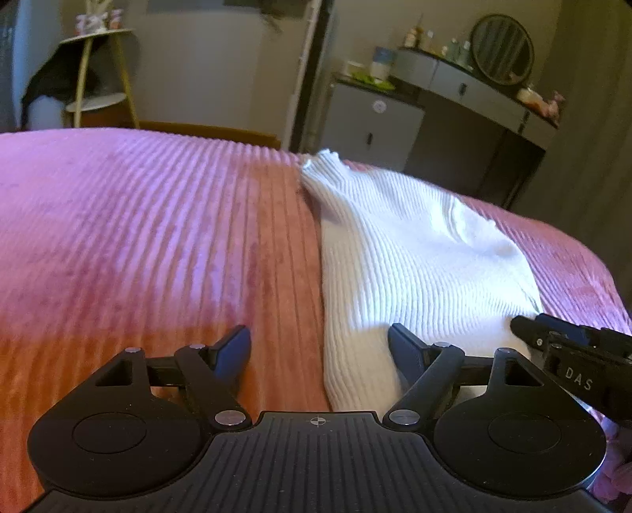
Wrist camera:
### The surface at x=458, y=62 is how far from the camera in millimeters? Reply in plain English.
Around 1060 millimeters.

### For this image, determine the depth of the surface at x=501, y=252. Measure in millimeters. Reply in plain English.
Maybe 243 millimeters.

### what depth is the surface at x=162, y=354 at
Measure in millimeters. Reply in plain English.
The depth is 139 millimeters.

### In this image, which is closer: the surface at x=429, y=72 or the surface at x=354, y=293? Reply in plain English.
The surface at x=354, y=293, it seems.

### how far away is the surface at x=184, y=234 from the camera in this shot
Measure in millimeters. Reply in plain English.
Maybe 209 millimeters.

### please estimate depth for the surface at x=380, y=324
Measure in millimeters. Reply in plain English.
Close to 149 millimeters.

